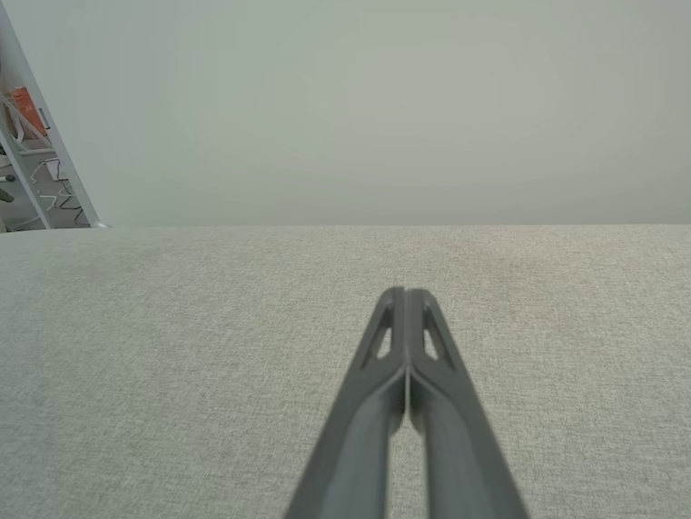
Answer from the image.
Could you estimate how far the spot at pixel (132, 83) is from the camera?
Roughly 706 mm

What distance is the spot at pixel (521, 443) from the camera at?
Roughly 216 mm

depth of the spot at pixel (423, 141) relative to the spot at pixel (173, 325), how much more
Roughly 267 mm

Can you measure the spot at pixel (173, 325) to the spot at pixel (16, 442)?
Roughly 112 mm

Camera-to-spot at pixel (16, 442) range?
Roughly 270 mm

What distance separates the spot at pixel (42, 211) from the camera?
Roughly 1505 mm

Depth of the spot at pixel (500, 211) from the viewer?
Roughly 630 mm

I'm wondering how far the spot at pixel (500, 211) is from the spot at pixel (132, 83).
Roughly 588 mm

